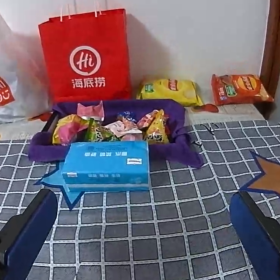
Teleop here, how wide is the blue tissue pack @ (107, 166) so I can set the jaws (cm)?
9.3 cm
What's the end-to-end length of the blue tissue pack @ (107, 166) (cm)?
15.7 cm
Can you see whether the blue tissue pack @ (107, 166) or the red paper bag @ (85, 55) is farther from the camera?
the red paper bag
